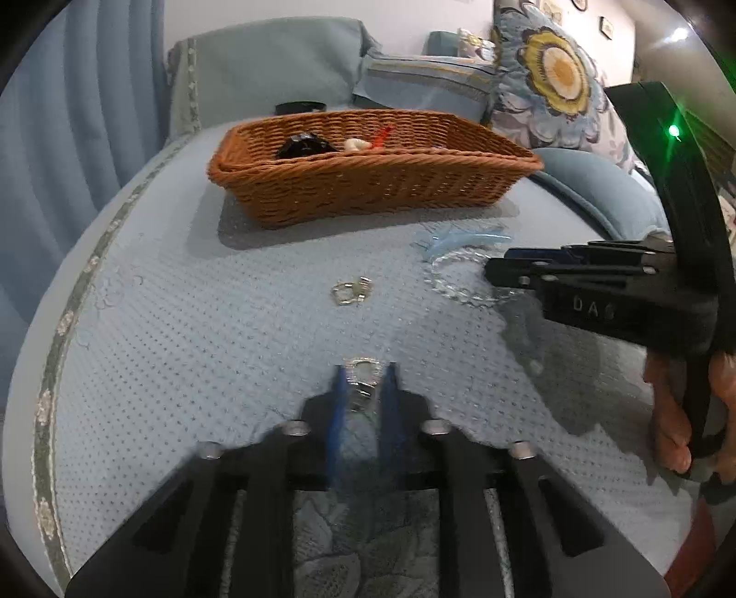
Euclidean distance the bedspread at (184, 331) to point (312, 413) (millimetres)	103
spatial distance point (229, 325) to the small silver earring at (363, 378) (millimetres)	79
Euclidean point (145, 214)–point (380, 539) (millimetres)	374
